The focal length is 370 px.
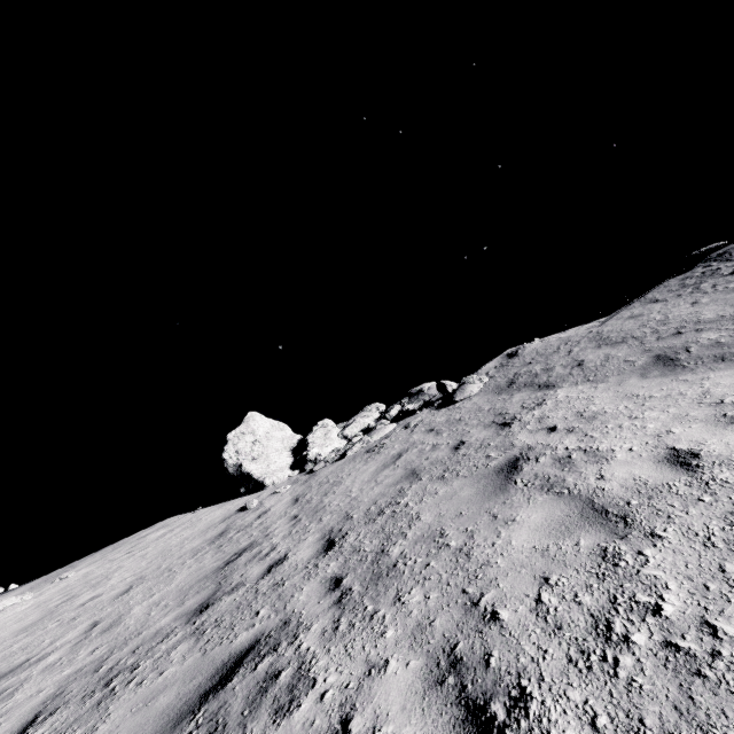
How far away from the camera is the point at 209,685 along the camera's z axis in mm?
3645

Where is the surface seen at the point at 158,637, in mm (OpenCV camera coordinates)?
(-3055, 3964, 5387)

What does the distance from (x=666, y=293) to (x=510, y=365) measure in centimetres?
503

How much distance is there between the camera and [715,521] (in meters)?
2.82

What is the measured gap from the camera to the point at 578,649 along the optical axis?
2.29 metres

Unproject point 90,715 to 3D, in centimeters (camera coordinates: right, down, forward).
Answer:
(-310, 389, 410)

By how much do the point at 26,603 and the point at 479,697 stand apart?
13.3 m

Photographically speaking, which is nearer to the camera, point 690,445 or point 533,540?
point 533,540

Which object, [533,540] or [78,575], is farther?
[78,575]

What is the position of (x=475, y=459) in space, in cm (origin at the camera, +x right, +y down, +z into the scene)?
(190, 162, 643)

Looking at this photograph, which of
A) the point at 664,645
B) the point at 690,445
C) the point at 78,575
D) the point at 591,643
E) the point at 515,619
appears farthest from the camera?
the point at 78,575

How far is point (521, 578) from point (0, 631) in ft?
40.0

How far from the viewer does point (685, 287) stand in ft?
36.0

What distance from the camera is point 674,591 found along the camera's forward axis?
7.88 feet

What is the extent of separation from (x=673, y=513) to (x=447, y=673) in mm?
2275

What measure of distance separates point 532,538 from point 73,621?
9.47 m

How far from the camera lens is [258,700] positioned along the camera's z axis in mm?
3129

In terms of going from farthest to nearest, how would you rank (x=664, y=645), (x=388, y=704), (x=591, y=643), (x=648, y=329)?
(x=648, y=329) > (x=388, y=704) > (x=591, y=643) > (x=664, y=645)

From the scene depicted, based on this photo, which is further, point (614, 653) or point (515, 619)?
point (515, 619)

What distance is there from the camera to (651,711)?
1815 millimetres

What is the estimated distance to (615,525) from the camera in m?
3.23

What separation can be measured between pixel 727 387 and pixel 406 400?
10.5 m

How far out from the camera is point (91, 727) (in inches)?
151
